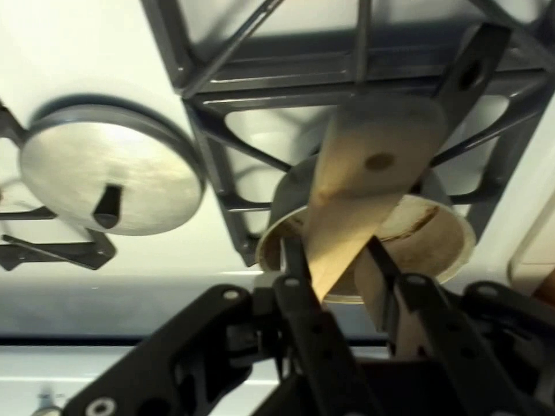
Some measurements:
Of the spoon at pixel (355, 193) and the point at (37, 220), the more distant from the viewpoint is the point at (37, 220).
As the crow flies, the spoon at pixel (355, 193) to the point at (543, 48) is 20.5 cm.
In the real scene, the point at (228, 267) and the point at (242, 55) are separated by 29.1 cm, point to point.
